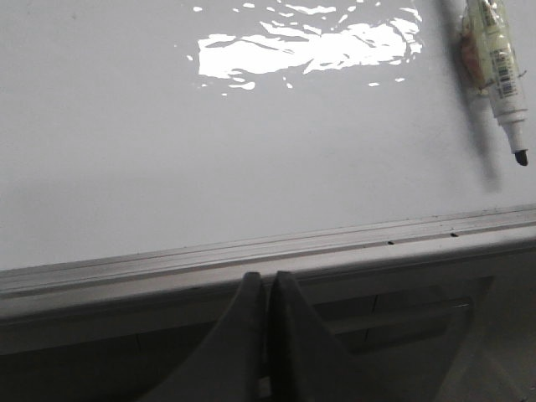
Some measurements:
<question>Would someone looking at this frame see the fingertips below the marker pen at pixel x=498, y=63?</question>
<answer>Yes</answer>
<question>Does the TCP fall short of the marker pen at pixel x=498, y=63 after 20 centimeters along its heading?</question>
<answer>No</answer>
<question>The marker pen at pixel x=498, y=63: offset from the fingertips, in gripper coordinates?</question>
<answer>4.8 inches right; 2.2 inches up; 4.9 inches forward</answer>
